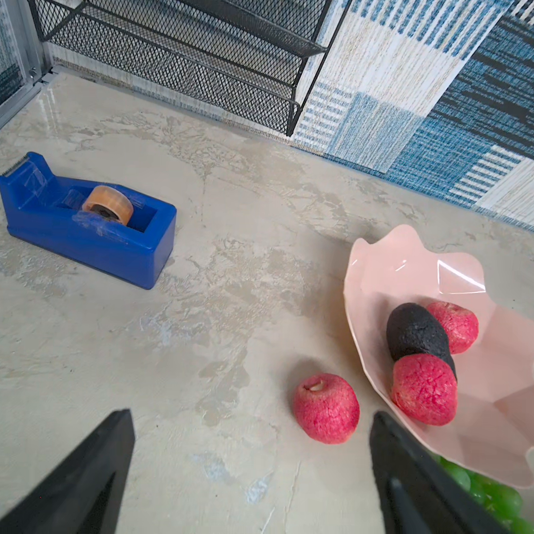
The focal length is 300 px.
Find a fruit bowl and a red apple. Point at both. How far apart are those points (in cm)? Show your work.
Fruit bowl: at (510, 416), depth ≈ 30.3 cm
Red apple: at (326, 408), depth ≈ 24.3 cm
Difference in the image plane ≈ 20.6 cm
Depth difference = 30.3 - 24.3 = 6.0 cm
Straight-line distance = √(difference in the image plane² + depth difference²) = √(20.6² + 6.0²) = 21.5 cm
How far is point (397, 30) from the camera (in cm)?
42.4
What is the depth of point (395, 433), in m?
0.081
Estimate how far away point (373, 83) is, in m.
0.477
